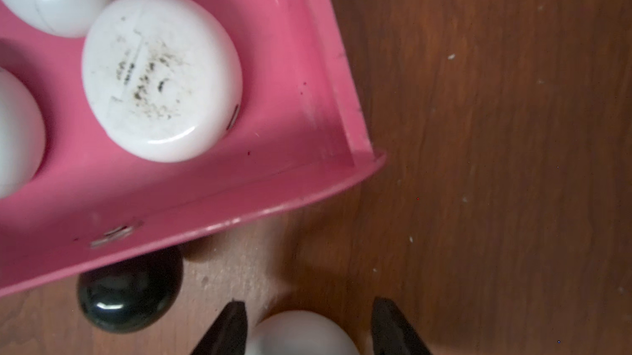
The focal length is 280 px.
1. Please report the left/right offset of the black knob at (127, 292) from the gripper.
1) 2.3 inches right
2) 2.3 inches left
2
